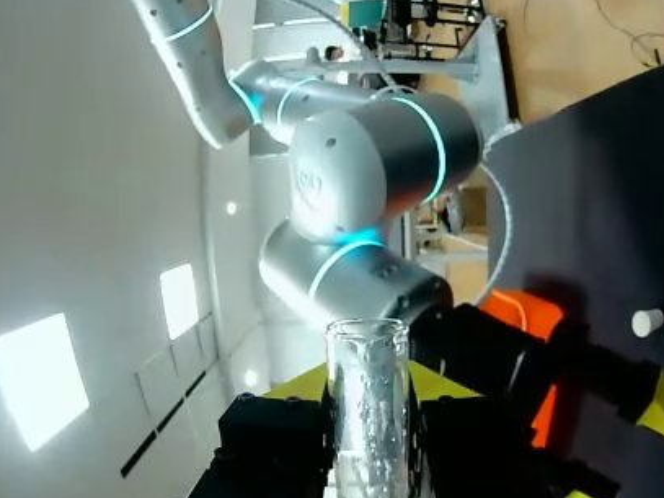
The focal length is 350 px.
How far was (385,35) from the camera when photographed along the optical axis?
2.083m

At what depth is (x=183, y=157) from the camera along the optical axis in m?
3.202

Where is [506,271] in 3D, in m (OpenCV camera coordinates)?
(0.285, 0.040, 0.518)

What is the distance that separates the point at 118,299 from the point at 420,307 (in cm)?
245.3

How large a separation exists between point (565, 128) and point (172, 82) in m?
3.407

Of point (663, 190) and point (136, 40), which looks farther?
point (136, 40)

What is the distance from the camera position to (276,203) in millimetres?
5116

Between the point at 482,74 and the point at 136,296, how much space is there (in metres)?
2.926

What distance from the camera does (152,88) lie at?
247.1 cm

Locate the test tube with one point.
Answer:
(366, 469)

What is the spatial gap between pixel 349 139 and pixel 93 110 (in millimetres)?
2363

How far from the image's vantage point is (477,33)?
6.142ft

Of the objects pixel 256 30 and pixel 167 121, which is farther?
pixel 256 30

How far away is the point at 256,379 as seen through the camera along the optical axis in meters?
4.854

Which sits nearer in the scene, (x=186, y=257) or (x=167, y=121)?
(x=167, y=121)

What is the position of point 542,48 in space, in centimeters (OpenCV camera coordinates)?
(104.8, -102.6, 130.6)

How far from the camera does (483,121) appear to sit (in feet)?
6.623

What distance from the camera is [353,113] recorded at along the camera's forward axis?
23.9 centimetres
